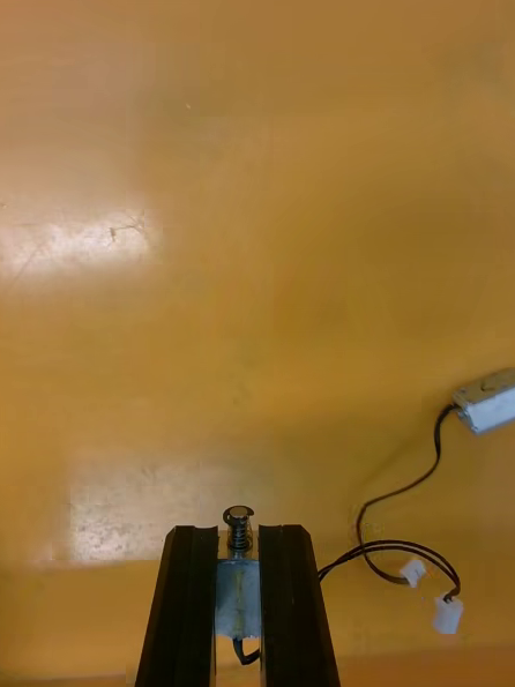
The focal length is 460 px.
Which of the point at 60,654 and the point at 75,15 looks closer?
the point at 75,15

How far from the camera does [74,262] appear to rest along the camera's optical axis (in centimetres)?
13.4

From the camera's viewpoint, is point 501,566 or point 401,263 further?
point 501,566

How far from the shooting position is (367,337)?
0.464ft

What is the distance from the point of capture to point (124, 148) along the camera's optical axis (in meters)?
0.126

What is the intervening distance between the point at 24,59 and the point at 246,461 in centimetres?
13.7

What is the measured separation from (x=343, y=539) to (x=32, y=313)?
0.129 m

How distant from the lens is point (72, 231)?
132mm

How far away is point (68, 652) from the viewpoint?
0.177 m

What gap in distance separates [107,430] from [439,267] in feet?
0.382

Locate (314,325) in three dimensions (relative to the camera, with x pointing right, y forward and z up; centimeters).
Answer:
(1.8, 14.0, 0.6)

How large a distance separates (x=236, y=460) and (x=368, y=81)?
0.397ft

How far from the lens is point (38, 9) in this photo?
4.55 inches

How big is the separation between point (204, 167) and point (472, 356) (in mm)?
100

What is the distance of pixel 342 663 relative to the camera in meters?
0.177

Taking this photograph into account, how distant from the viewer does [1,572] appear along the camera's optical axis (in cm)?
16.6

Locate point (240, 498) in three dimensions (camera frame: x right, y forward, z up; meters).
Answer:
(-0.006, 0.158, -0.053)

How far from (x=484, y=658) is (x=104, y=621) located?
143mm

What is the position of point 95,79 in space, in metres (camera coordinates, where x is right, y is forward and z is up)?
(-0.045, 0.120, 0.073)

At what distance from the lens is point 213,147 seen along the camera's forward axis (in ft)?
0.412
